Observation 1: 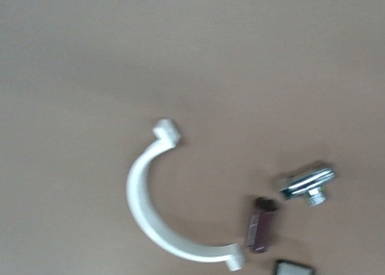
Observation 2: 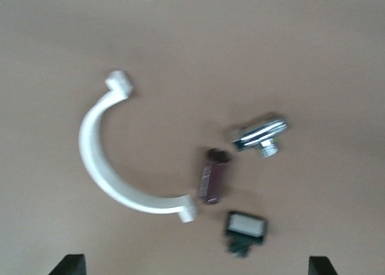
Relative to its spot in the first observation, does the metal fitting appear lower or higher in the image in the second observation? Higher
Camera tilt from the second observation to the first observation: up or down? Up
